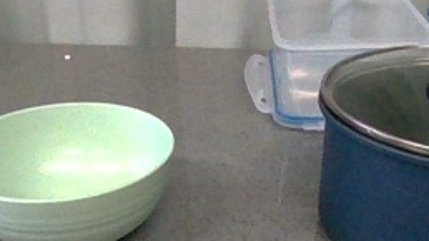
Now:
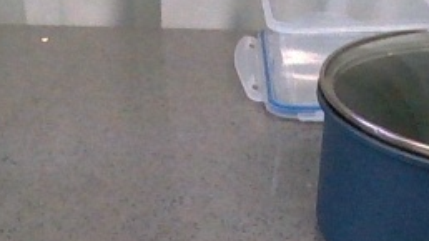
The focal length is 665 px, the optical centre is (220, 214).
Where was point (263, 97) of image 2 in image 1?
[271, 109]
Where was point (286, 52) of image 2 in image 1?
[292, 68]
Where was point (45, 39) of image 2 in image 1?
[68, 56]
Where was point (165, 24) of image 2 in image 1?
[179, 43]
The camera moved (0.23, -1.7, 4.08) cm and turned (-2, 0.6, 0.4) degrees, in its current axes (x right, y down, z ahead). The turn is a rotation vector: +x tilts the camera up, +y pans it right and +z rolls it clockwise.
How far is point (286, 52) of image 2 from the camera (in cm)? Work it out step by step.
In image 1: (292, 68)
Lens distortion: small
With the camera's turn undone = (292, 68) rotated by (2, -0.6, -0.4) degrees = (284, 43)
Disparity in y = 43 − 52 = -9 px, too small to triangulate
Depth ≈ 47.8 cm
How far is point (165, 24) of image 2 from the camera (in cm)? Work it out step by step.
In image 1: (179, 43)
Lens distortion: small
With the camera's turn undone = (179, 43) rotated by (2, -0.6, -0.4) degrees = (170, 18)
Disparity in y = 18 − 24 = -6 px, too small to triangulate
Depth ≈ 70.9 cm
